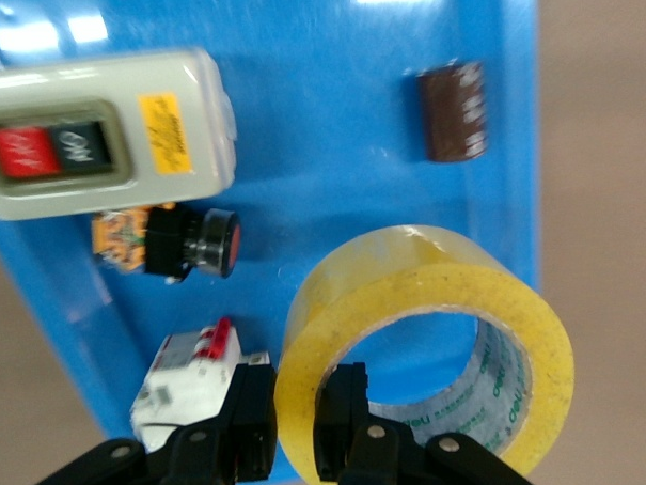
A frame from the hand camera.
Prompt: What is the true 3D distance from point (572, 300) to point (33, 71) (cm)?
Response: 31.0 cm

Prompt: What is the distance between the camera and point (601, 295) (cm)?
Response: 26.7 cm

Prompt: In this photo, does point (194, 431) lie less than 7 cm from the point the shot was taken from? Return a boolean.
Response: false

